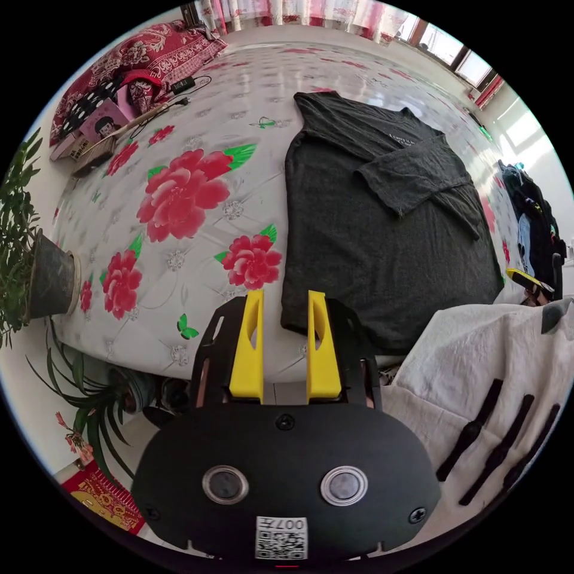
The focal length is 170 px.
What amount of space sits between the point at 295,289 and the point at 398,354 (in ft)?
0.610

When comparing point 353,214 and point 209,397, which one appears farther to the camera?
point 353,214

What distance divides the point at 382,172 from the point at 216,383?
1.180 ft

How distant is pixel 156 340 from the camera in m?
0.207

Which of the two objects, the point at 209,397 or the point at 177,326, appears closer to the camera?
the point at 209,397

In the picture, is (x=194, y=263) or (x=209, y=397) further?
(x=194, y=263)

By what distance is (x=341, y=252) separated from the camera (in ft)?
0.720

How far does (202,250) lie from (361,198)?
0.256m

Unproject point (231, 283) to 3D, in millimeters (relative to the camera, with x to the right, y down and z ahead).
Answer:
(-76, -11, 217)

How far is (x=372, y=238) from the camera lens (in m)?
0.223

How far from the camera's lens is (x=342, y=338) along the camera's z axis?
83mm

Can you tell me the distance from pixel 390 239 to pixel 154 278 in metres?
0.376

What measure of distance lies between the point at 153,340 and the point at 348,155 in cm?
45.3

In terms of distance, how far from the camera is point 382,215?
22.7cm

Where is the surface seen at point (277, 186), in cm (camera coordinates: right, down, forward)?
(-1.7, -16.2, 22.9)

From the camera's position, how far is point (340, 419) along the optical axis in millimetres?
46

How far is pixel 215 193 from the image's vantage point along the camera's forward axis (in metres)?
0.227

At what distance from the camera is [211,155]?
0.761ft

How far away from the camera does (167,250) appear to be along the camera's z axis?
22.1cm

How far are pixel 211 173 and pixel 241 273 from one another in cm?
19.2

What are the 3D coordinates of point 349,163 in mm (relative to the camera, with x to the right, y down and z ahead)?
(106, -221, 229)
